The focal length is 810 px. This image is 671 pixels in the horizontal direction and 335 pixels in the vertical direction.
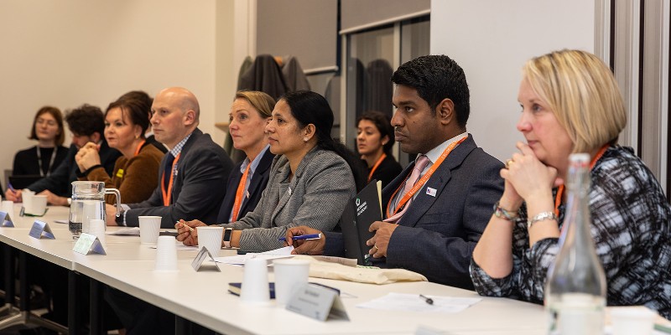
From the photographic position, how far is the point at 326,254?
295 centimetres

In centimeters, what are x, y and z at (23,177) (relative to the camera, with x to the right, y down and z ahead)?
(-260, 9, 671)

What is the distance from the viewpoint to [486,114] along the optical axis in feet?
10.6

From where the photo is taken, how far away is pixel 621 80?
2695 millimetres

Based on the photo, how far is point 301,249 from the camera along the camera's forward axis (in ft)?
9.52

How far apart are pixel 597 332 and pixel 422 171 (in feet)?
5.66

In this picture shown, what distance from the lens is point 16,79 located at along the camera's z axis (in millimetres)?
7836

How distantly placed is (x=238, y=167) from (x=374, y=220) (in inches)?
61.3

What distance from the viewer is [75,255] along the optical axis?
9.10 feet

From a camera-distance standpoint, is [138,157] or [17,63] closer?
[138,157]

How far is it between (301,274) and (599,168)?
73 cm

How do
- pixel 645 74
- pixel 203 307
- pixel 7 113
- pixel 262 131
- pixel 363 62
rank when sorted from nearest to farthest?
pixel 203 307, pixel 645 74, pixel 262 131, pixel 363 62, pixel 7 113

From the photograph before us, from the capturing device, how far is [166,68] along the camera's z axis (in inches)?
329

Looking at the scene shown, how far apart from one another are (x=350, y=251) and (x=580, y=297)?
5.52ft

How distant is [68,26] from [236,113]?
4607 millimetres

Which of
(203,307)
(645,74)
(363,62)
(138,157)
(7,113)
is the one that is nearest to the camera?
(203,307)

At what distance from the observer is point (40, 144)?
784cm

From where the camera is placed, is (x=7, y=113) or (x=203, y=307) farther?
(x=7, y=113)

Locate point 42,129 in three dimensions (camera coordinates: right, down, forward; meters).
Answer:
(-2.80, -0.36, 7.70)

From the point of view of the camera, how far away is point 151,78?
27.2 ft

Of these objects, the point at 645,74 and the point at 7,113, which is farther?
the point at 7,113

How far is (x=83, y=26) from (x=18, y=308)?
416cm

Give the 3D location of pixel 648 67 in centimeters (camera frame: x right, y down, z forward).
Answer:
(102, -33, 262)
